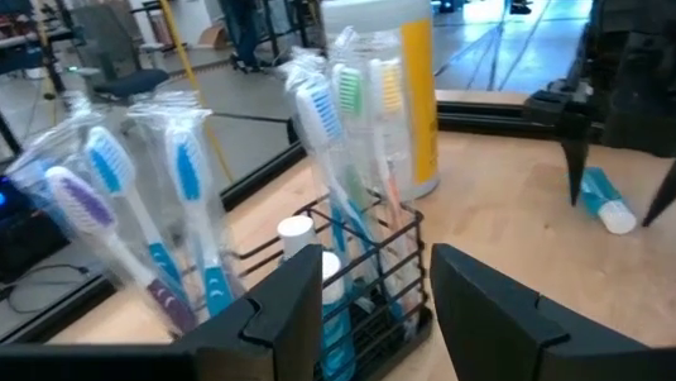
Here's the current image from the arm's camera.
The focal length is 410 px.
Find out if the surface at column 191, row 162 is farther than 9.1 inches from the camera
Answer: No
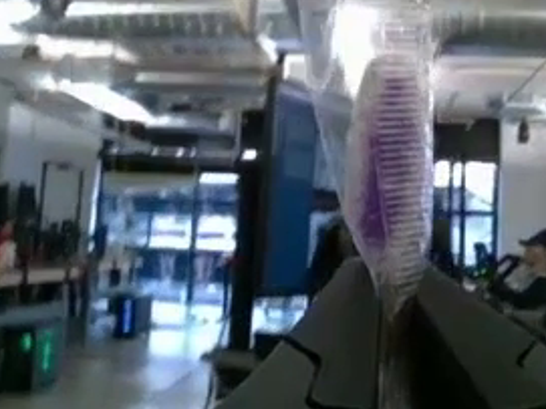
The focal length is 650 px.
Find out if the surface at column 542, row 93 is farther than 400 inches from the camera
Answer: No
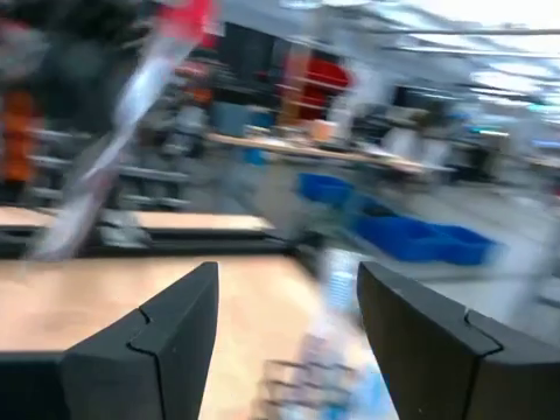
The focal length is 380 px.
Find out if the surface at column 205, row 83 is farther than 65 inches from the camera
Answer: Yes
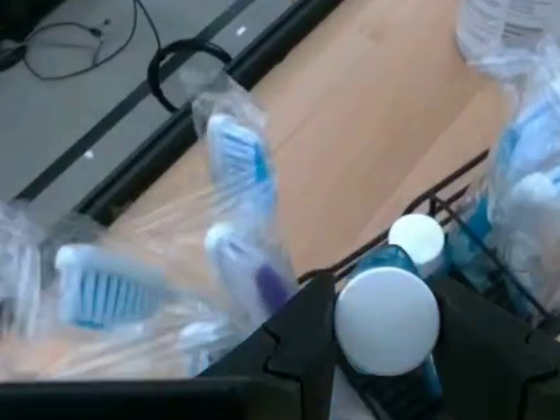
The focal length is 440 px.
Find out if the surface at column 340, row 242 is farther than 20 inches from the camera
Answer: No
